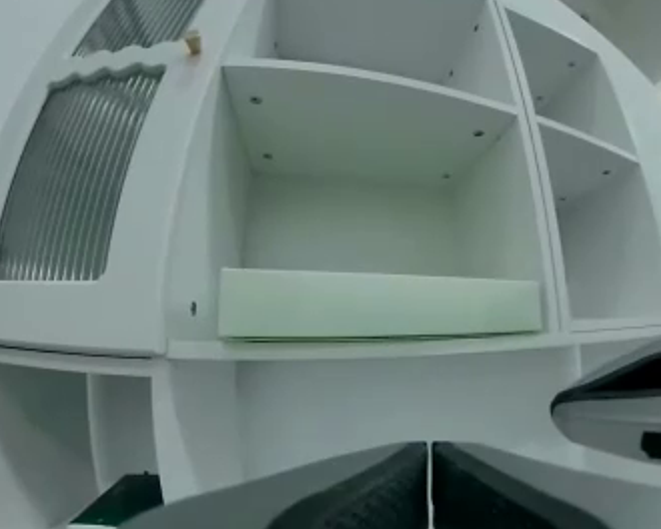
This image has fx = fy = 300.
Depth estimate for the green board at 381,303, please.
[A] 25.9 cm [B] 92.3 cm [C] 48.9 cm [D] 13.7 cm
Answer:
[A] 25.9 cm
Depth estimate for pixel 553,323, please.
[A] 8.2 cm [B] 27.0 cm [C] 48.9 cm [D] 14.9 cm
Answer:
[B] 27.0 cm
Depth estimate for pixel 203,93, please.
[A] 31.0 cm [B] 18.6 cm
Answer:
[A] 31.0 cm
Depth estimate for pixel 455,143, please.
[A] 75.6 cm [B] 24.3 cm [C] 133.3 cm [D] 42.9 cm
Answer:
[D] 42.9 cm
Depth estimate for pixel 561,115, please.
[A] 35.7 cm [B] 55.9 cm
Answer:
[B] 55.9 cm
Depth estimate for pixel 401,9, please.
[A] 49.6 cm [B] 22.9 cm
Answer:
[A] 49.6 cm
